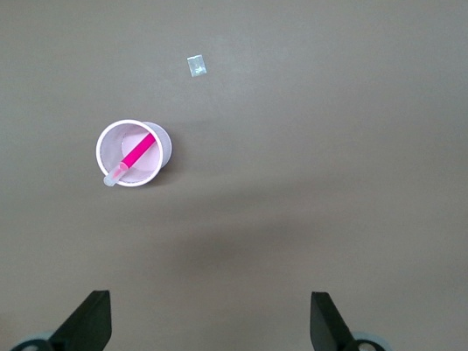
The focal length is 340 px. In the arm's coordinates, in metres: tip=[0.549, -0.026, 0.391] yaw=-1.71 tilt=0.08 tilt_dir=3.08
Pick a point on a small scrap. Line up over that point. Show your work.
Small scrap: at (196, 66)
Where the gripper would land: (225, 169)
Error right in the image ≈ -0.042 m
Error up in the image ≈ 0.160 m
Image right, in the arm's axes = (cos(yaw), sin(yaw)) = (cos(-1.71), sin(-1.71)) = (-0.139, -0.990)
Image up, in the arm's axes = (-sin(yaw), cos(yaw)) = (0.990, -0.139)
Move = error right × image right + error up × image up = -0.042 × (-0.139, -0.990) + 0.160 × (0.990, -0.139) = (0.164, 0.019) m
Target = tip + move = (0.549, -0.026) + (0.164, 0.019) = (0.713, -0.007) m
Length of the move = √(0.164² + 0.019²) = 0.165 m
Lined up before the move (within 0.02 m)? 0.165 ≥ 0.02, so no
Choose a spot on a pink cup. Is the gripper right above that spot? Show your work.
Pink cup: at (101, 144)
Where the gripper would land: (225, 169)
Error right in the image ≈ -0.165 m
Error up in the image ≈ 0.050 m
Image right, in the arm's axes = (cos(yaw), sin(yaw)) = (cos(-1.71), sin(-1.71)) = (-0.139, -0.990)
Image up, in the arm's axes = (-sin(yaw), cos(yaw)) = (0.990, -0.139)
Move = error right × image right + error up × image up = -0.165 × (-0.139, -0.990) + 0.050 × (0.990, -0.139) = (0.072, 0.156) m
Target = tip + move = (0.549, -0.026) + (0.072, 0.156) = (0.621, 0.130) m
Length of the move = √(0.072² + 0.156²) = 0.172 m
Lined up (within 0.02 m)? 0.172 ≥ 0.02, so no
